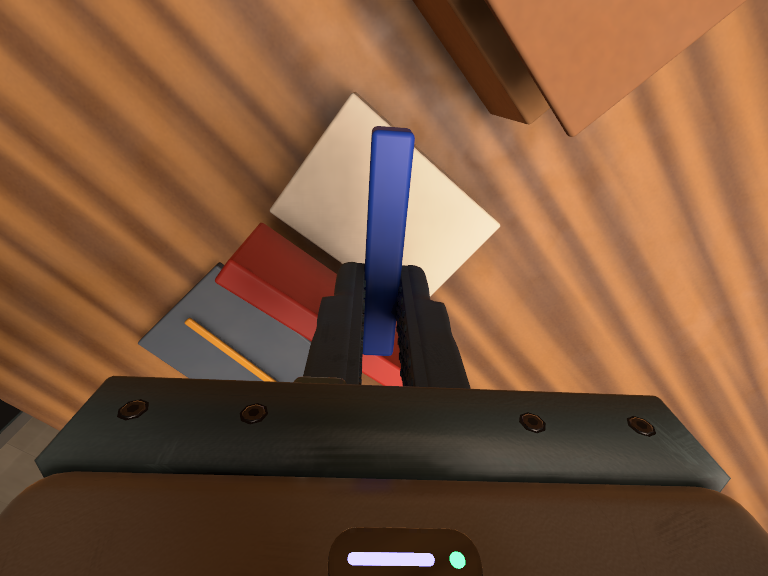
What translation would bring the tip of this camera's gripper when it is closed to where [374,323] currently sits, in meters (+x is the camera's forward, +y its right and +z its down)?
(-0.007, -0.002, 0.016)

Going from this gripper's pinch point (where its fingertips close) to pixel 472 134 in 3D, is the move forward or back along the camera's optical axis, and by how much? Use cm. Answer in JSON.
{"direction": "forward", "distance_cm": 12.7}

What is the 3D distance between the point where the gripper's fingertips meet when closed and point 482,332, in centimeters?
23.8

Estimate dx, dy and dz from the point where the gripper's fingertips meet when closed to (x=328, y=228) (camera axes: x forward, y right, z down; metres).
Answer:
(0.122, -0.040, -0.042)

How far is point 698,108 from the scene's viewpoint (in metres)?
0.29

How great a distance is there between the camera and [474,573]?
0.155ft

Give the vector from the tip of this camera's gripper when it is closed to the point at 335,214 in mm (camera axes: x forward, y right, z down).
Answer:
(117, -34, -52)

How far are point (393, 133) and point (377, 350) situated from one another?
0.281ft

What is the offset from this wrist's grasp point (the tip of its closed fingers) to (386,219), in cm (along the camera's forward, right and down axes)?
(-2.8, 0.2, -2.3)

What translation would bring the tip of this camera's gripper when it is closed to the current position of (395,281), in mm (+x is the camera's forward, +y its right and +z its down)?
(-16, 6, -1)

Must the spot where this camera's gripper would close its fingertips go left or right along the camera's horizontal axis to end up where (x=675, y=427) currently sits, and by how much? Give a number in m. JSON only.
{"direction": "right", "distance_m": 0.056}

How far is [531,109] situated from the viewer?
0.689 feet

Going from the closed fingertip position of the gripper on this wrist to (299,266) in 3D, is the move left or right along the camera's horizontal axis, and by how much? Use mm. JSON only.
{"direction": "left", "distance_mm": 54}

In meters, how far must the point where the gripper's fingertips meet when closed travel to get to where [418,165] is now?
0.13

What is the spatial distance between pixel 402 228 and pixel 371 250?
0.01 meters

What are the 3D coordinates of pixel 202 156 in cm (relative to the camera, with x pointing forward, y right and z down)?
(29.3, -13.7, -9.9)

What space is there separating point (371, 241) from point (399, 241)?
10mm

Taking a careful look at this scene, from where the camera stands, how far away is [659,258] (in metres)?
0.34

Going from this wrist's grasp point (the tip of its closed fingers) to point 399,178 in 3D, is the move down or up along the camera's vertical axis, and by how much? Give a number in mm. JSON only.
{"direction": "up", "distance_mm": 35}

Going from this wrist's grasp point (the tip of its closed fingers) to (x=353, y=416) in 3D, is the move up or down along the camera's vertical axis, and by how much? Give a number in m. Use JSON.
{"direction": "down", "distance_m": 0.024}
